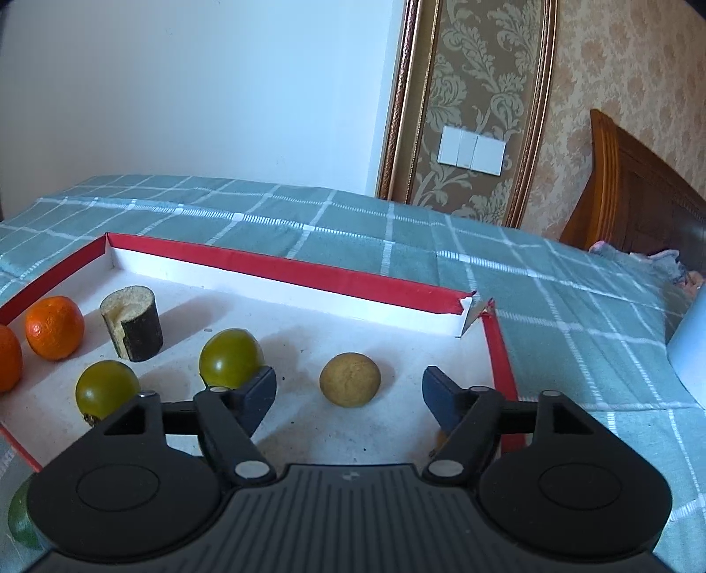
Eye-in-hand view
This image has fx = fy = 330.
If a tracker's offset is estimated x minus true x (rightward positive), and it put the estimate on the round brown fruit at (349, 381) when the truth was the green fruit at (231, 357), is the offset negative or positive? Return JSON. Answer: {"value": "positive"}
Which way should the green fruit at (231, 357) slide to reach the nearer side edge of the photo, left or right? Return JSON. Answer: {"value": "left"}
